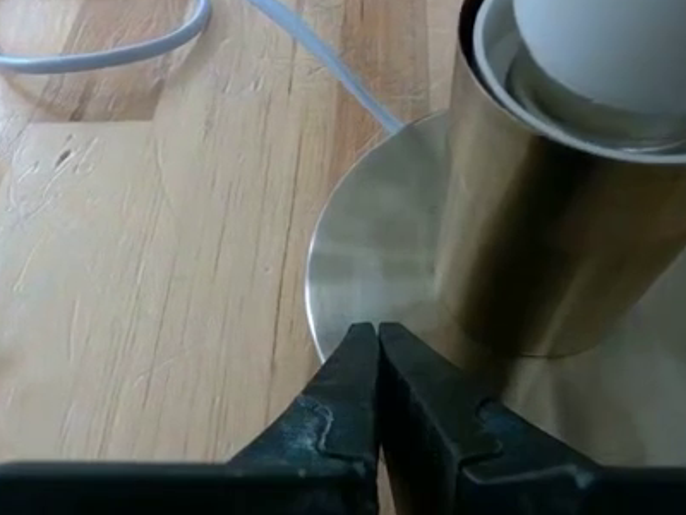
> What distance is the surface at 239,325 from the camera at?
Roughly 13.9 centimetres.
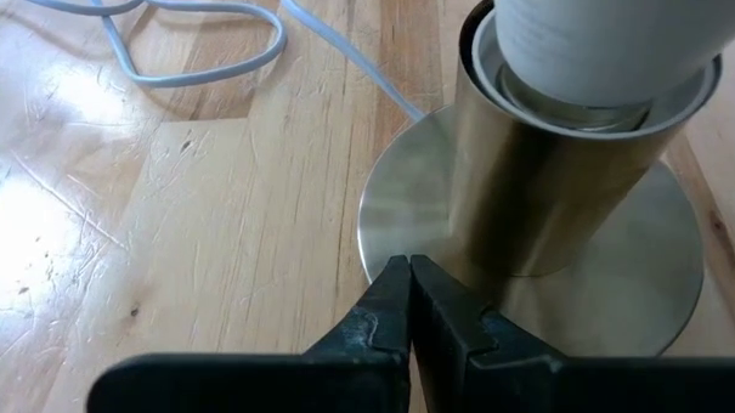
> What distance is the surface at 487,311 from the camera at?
Roughly 7.1 centimetres.
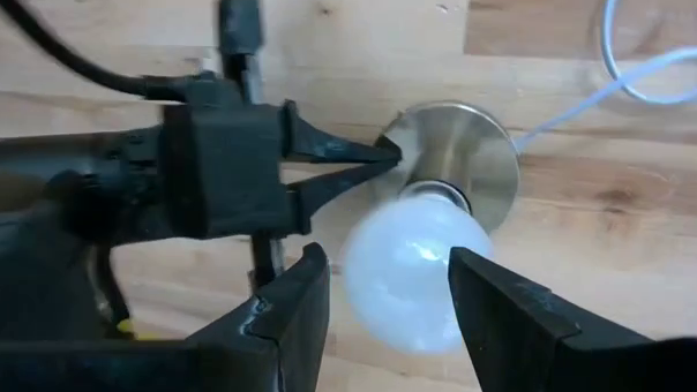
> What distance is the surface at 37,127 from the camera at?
Roughly 35.3 centimetres.
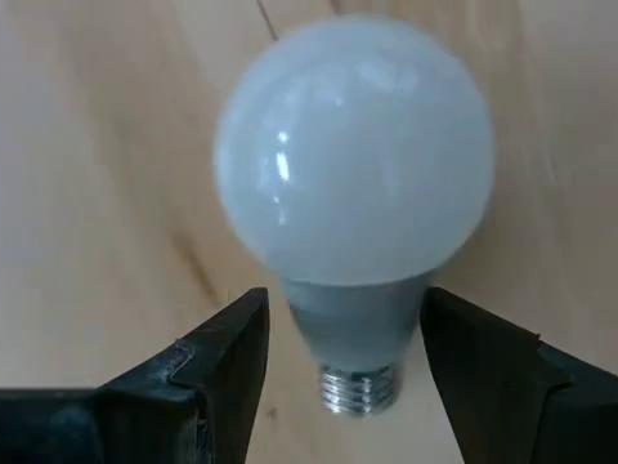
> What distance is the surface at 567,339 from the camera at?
Roughly 13.7 centimetres.
